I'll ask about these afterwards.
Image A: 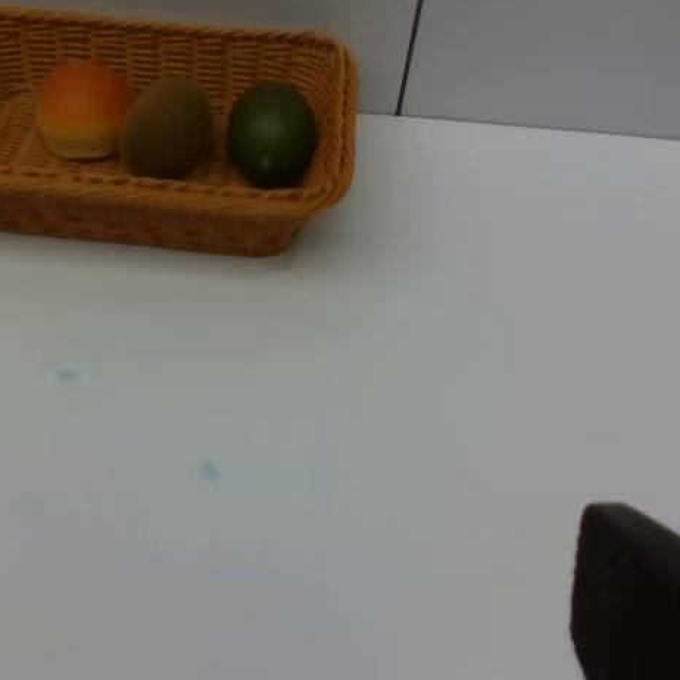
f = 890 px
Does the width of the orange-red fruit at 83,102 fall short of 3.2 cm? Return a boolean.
False
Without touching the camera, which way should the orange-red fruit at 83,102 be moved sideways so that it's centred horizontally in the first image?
right
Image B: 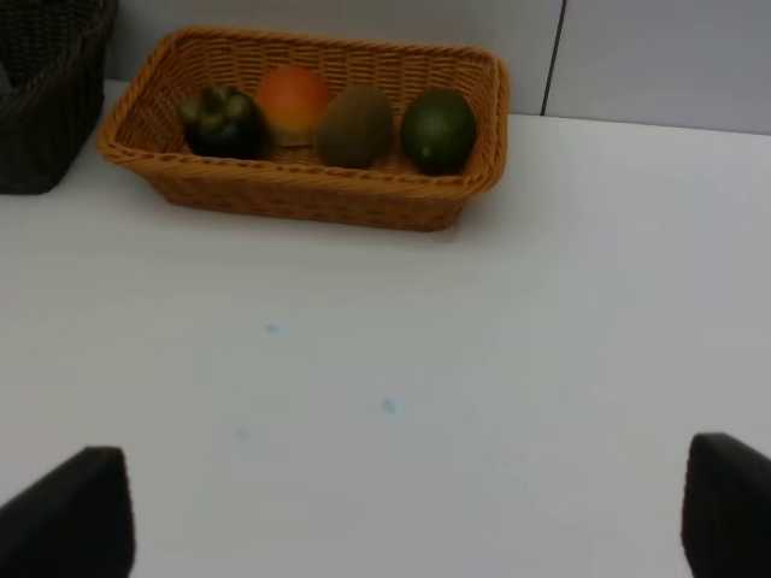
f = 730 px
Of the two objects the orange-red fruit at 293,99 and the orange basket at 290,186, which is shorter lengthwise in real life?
orange-red fruit
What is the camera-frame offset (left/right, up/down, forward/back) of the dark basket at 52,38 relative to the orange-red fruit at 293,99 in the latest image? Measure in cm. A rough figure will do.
left: 23, then up: 7, then forward: 8
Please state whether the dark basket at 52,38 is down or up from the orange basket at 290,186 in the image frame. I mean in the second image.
up
